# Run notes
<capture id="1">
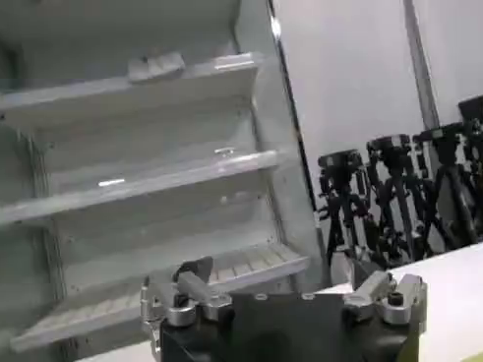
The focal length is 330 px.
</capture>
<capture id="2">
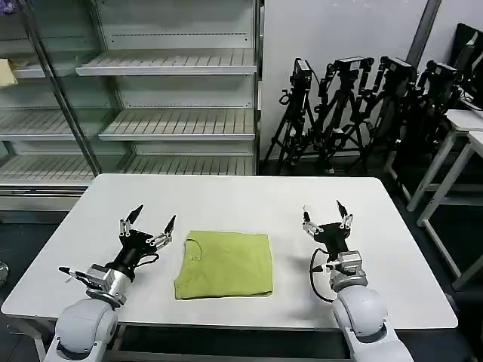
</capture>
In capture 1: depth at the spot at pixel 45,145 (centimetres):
134
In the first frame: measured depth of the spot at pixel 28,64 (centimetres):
139
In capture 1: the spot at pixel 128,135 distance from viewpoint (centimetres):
140
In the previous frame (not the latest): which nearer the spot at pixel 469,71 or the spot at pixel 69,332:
spot at pixel 69,332
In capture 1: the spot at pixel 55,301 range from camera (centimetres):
126
